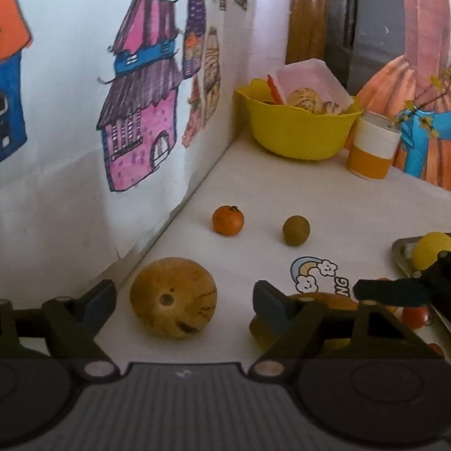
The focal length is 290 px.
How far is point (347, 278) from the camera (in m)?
0.223
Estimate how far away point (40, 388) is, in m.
0.047
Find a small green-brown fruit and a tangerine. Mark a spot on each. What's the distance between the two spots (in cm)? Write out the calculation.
Small green-brown fruit: pixel (296, 231), depth ~ 24.9 cm
Tangerine: pixel (227, 220), depth ~ 25.6 cm
Difference across the image ~ 6.4 cm
Depth difference = 25.6 - 24.9 = 0.7 cm
Distance = sqrt(difference across the image**2 + depth difference**2) = sqrt(6.4**2 + 0.7**2) = 6.4 cm
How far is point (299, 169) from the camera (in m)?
0.406
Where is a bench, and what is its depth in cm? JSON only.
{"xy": [357, 209], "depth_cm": 32.4}
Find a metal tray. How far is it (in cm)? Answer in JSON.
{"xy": [406, 256], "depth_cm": 23.2}
